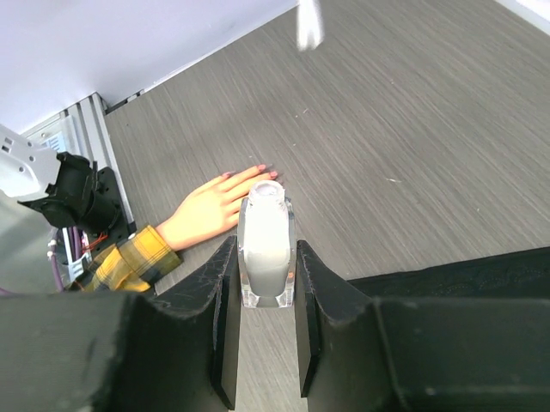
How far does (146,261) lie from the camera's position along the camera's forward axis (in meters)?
0.46

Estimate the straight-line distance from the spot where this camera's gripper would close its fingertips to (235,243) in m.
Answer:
0.02

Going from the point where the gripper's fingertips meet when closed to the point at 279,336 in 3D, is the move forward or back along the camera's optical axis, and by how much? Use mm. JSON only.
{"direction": "forward", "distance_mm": 272}

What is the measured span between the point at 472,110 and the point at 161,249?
48.6 centimetres

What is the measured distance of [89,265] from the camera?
1.577 ft

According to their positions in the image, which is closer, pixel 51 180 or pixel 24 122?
pixel 51 180

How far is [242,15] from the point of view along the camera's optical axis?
711 millimetres

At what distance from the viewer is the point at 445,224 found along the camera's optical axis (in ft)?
1.40

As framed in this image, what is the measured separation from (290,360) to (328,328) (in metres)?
0.39

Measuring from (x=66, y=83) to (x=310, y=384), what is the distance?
2.568ft

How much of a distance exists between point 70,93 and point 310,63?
496mm

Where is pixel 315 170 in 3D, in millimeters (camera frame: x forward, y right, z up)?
(505, 59, 53)

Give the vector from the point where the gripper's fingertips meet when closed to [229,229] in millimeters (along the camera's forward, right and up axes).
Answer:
(349, -66, -18)

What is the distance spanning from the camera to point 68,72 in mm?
654

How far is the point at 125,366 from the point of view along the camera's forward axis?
36mm

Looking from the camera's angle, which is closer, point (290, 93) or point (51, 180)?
point (51, 180)

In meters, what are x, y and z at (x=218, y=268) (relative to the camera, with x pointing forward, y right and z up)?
(0.104, -0.018, -0.019)

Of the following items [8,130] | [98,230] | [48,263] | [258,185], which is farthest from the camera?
[48,263]

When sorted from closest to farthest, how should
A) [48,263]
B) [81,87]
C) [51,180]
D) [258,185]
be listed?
[258,185]
[51,180]
[48,263]
[81,87]

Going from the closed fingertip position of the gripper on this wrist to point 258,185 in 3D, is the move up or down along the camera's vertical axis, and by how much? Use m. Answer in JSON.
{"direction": "up", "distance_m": 0.025}

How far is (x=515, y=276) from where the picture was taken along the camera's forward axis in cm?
37.8

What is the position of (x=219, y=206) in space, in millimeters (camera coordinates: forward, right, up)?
(485, -82, -1)

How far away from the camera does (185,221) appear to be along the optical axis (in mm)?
481

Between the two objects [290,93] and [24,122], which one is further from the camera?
[24,122]

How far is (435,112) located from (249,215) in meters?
0.47

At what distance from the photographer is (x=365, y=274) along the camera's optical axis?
427 mm

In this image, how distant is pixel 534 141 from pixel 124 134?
66.4 cm
